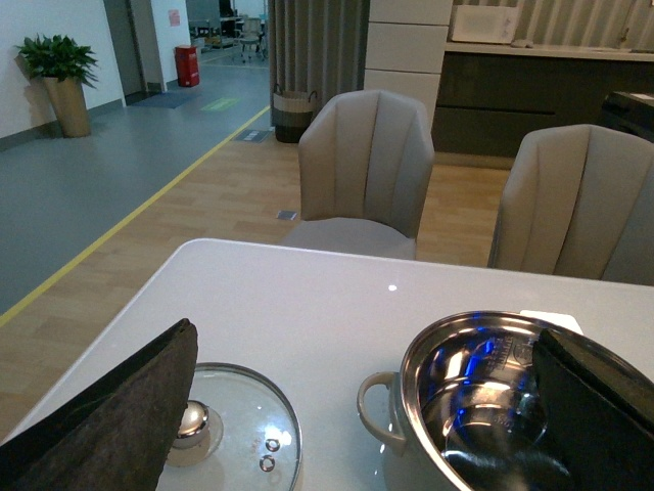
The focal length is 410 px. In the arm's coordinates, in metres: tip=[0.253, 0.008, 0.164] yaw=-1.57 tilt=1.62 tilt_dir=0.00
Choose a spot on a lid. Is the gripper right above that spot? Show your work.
Lid: at (240, 419)
Spot straight below the gripper: below the image
Gap right in the image ≈ -0.097 m
Gap up in the image ≈ 0.255 m
Image right, in the arm's axes = (cos(yaw), sin(yaw)) = (cos(-1.57), sin(-1.57)) = (0.001, -1.000)
Image up, in the arm's axes = (-sin(yaw), cos(yaw)) = (1.000, 0.001)
Move = gap right × image right + gap up × image up = -0.097 × (0.001, -1.000) + 0.255 × (1.000, 0.001) = (0.255, 0.097) m
New position = tip + move = (0.253, 0.008) + (0.255, 0.097) = (0.508, 0.105) m
Distance to move = √(0.255² + 0.097²) = 0.273 m
Lined up (within 0.02 m)? 0.273 ≥ 0.02, so no
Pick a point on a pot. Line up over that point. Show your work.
Pot: at (419, 349)
Spot straight below the gripper: below the image
Gap right in the image ≈ 0.092 m
Gap up in the image ≈ 0.235 m
Image right, in the arm's axes = (cos(yaw), sin(yaw)) = (cos(-1.57), sin(-1.57)) = (0.001, -1.000)
Image up, in the arm's axes = (-sin(yaw), cos(yaw)) = (1.000, 0.001)
Move = gap right × image right + gap up × image up = 0.092 × (0.001, -1.000) + 0.235 × (1.000, 0.001) = (0.235, -0.092) m
New position = tip + move = (0.253, 0.008) + (0.235, -0.092) = (0.488, -0.084) m
Distance to move = √(0.235² + (-0.092)²) = 0.252 m
Already lined up (within 0.02 m)? 0.252 ≥ 0.02, so no
